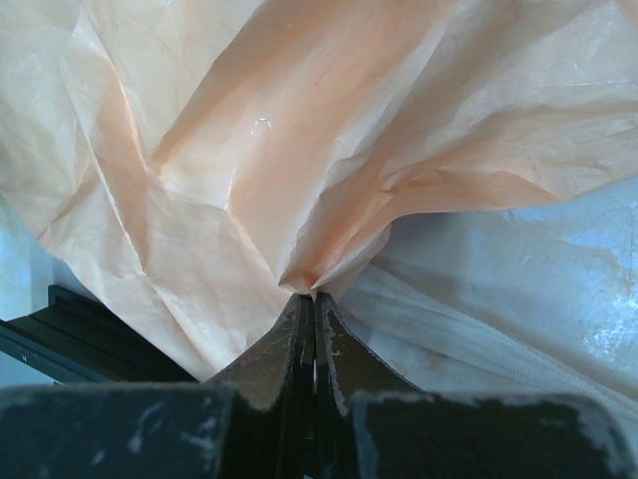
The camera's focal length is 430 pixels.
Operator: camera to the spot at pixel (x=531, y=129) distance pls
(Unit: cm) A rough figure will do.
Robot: Around 12 cm.
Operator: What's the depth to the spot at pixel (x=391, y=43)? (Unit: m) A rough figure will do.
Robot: Around 0.13 m.
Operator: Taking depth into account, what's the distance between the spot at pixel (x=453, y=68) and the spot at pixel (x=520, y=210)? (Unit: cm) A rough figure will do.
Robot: Around 5 cm.
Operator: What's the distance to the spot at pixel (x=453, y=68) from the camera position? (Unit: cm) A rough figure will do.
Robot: Around 12 cm.
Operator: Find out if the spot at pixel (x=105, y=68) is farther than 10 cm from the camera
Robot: Yes.
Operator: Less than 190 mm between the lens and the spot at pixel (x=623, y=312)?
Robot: Yes.
